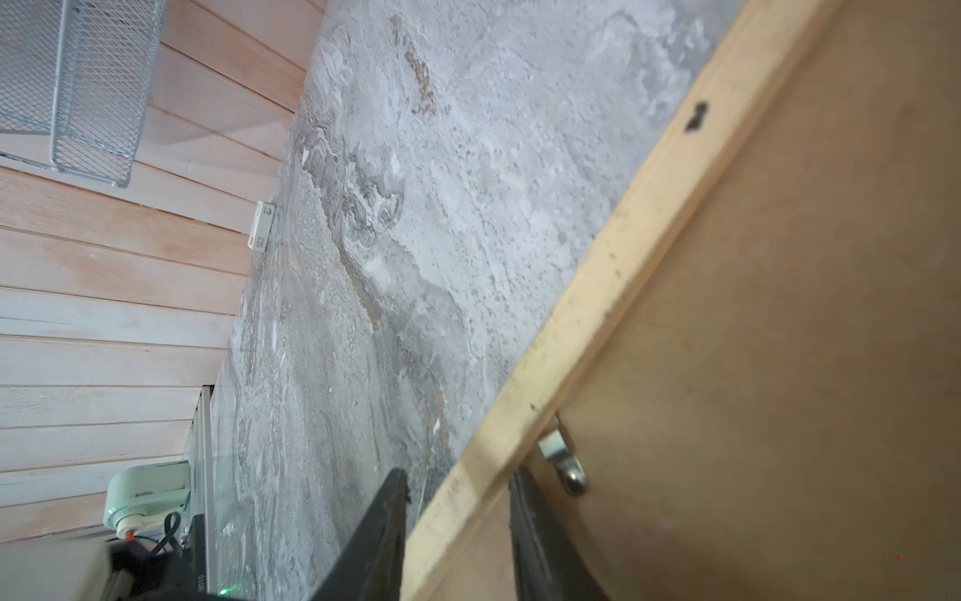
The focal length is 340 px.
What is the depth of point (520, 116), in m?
0.14
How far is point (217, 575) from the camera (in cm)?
34.9
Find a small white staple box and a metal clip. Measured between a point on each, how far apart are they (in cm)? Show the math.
Small white staple box: pixel (265, 209), depth: about 40.7 cm
Metal clip: pixel (552, 443), depth: about 9.5 cm
Gap across the image: about 29.2 cm
Depth gap = 40.7 - 9.5 = 31.2 cm
Total distance = sqrt(gap across the image^2 + depth gap^2) = sqrt(29.2^2 + 31.2^2) = 42.7 cm
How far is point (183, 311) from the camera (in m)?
0.53
